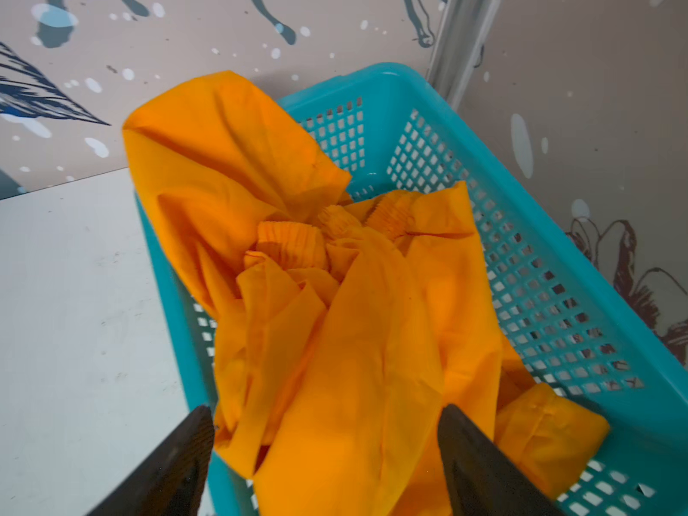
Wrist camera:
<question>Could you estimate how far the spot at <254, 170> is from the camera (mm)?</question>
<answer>255</answer>
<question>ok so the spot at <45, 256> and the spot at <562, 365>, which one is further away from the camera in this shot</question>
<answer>spot at <45, 256></answer>
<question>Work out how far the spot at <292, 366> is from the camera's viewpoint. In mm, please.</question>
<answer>162</answer>
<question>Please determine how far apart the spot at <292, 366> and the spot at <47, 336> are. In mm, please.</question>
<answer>294</answer>
